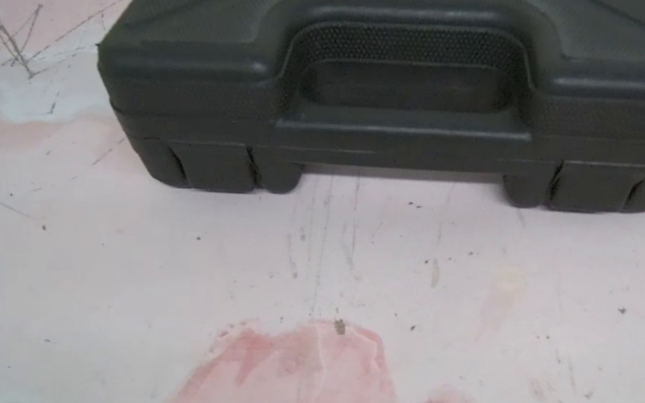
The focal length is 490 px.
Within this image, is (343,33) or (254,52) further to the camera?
(343,33)

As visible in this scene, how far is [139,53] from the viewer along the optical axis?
0.639 ft

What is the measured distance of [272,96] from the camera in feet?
0.620

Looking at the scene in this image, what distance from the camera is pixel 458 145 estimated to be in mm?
185

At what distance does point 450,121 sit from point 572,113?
0.043 metres

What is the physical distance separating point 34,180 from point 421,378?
0.662 ft

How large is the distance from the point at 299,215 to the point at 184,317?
0.063 meters

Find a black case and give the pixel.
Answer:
[411,42]

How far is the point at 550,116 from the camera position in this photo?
0.553ft

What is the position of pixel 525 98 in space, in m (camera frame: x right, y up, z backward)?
(0.075, 0.035, -0.175)

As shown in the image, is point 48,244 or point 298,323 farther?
point 48,244

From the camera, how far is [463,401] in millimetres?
153

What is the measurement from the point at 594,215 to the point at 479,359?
0.285ft

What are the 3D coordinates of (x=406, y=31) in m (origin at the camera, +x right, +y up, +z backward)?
(0.035, 0.062, -0.204)

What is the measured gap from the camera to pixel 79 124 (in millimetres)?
280

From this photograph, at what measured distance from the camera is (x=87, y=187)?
0.810 ft

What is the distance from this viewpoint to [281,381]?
0.548 feet

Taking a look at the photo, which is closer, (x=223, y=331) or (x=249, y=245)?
(x=223, y=331)
